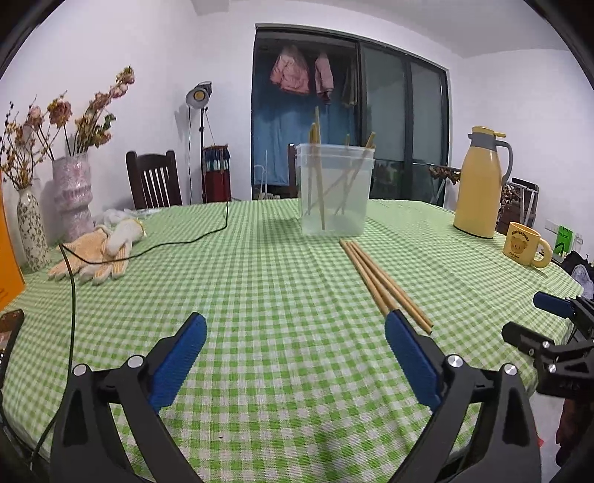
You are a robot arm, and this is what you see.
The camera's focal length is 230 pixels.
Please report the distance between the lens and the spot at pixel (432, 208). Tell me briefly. It's about 77.3 centimeters away.
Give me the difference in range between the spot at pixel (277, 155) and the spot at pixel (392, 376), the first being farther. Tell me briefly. My estimate is 297.3 centimeters.
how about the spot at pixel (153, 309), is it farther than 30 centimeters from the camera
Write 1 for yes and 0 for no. 0
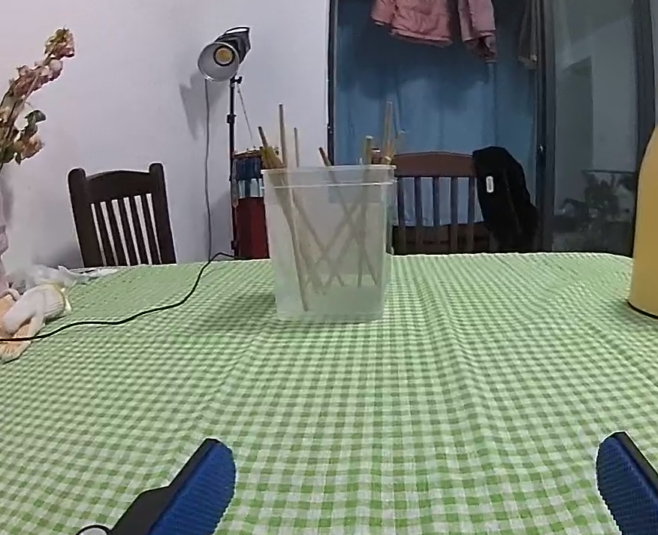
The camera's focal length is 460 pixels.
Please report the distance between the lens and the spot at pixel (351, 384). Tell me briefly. It's about 37.4 centimeters away.
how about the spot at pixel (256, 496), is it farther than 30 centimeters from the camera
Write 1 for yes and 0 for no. 0
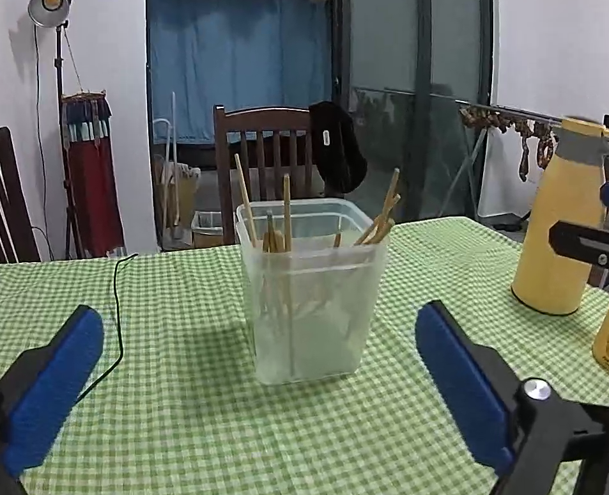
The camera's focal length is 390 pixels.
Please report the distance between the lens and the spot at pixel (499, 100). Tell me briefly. It's about 256.6 centimeters away.
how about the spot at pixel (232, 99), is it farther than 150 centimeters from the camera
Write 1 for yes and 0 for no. 1
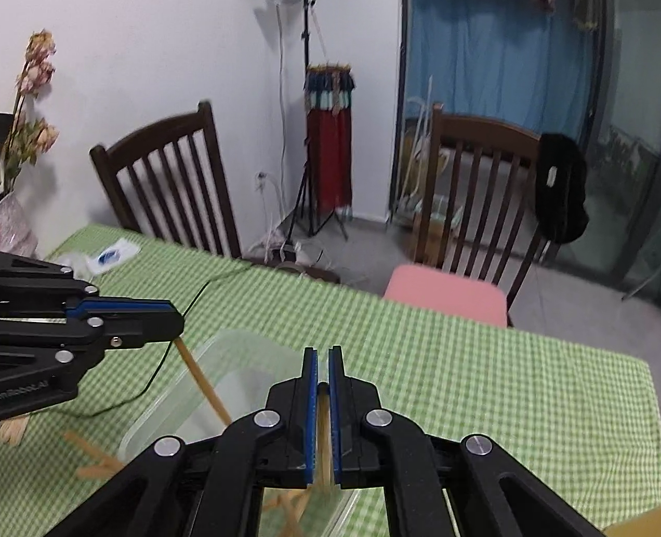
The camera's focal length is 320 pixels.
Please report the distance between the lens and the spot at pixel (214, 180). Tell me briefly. It's about 95.0 centimeters away.
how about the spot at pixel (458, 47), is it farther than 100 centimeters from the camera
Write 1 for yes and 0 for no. 1
